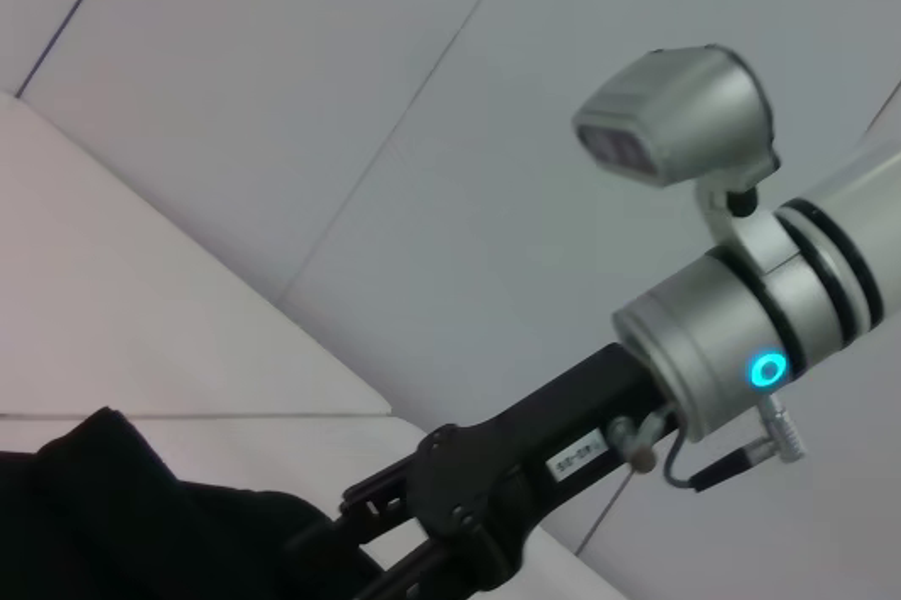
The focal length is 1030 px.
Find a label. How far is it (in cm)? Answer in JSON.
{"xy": [588, 446], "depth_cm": 41.6}
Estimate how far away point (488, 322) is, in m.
0.940
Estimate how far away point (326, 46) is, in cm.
101.8
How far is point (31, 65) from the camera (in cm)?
108.8
